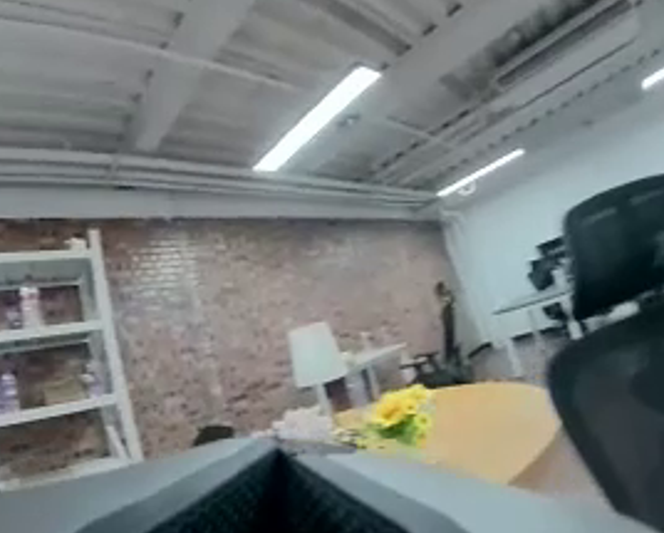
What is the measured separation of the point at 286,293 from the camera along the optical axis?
12.239 ft

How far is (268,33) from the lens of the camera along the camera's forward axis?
2173 millimetres

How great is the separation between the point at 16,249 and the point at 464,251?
572.7cm

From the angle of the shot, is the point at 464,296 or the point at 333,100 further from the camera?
the point at 464,296

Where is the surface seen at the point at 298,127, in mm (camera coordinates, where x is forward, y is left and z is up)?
(2406, 212, 931)

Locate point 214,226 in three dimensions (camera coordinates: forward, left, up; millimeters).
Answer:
(3358, 1093, 370)

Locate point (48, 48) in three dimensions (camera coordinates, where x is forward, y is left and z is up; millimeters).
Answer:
(1582, 1596, 1259)

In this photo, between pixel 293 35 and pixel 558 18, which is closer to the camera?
pixel 293 35

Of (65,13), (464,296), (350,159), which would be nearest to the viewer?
(65,13)

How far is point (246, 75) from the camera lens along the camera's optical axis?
200.5cm

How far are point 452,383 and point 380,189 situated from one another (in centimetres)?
263.9

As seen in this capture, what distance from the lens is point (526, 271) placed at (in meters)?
5.301

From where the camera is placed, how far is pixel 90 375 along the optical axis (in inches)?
71.29

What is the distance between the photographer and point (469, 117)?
377.4 cm

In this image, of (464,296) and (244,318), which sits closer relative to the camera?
(244,318)

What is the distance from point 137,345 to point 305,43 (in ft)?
8.294

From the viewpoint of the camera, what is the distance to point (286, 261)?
3873 millimetres

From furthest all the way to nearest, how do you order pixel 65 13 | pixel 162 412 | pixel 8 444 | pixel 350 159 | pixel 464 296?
pixel 464 296, pixel 350 159, pixel 162 412, pixel 8 444, pixel 65 13

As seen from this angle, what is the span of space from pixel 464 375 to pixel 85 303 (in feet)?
9.726

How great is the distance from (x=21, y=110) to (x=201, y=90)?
4.311 feet

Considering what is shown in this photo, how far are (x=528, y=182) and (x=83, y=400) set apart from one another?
18.651 feet

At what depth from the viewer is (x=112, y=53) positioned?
1.836m

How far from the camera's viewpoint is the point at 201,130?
2.982 meters
